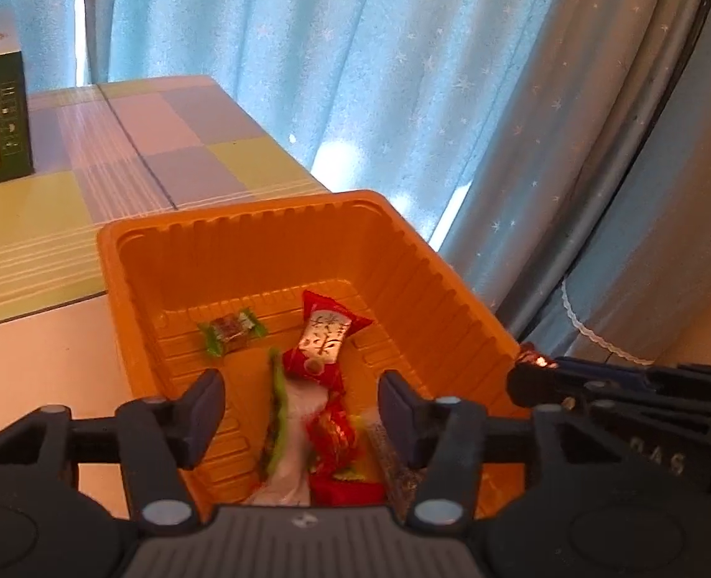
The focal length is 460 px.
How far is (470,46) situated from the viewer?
0.763m

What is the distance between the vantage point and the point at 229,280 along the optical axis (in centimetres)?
31.8

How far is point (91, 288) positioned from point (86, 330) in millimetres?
39

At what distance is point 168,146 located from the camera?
457mm

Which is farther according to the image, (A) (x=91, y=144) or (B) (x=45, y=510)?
(A) (x=91, y=144)

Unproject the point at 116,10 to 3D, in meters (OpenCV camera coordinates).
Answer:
(-0.341, -0.408, 0.528)

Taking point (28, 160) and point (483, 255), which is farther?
point (483, 255)

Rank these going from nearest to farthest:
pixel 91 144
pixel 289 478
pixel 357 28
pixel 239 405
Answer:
pixel 289 478
pixel 239 405
pixel 91 144
pixel 357 28

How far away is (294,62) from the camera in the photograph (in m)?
0.708

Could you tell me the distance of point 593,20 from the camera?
829mm

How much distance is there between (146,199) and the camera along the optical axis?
0.382 m

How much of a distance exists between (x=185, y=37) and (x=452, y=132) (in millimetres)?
531

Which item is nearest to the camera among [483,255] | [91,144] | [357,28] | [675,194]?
[91,144]

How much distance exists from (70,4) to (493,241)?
3.702 ft

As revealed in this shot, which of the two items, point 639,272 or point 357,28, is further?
point 639,272

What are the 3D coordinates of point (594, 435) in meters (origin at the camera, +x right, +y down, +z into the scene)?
(0.050, 0.030, 0.084)

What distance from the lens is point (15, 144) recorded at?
1.083 feet

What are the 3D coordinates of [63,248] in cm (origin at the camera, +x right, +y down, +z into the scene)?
(-22.8, -3.0, 31.4)

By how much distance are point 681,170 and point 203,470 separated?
103.2 cm

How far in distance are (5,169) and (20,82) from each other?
0.286 ft

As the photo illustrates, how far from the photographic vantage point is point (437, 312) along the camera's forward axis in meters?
0.316

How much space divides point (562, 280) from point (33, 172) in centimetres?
125.4

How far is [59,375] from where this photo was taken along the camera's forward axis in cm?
24.3
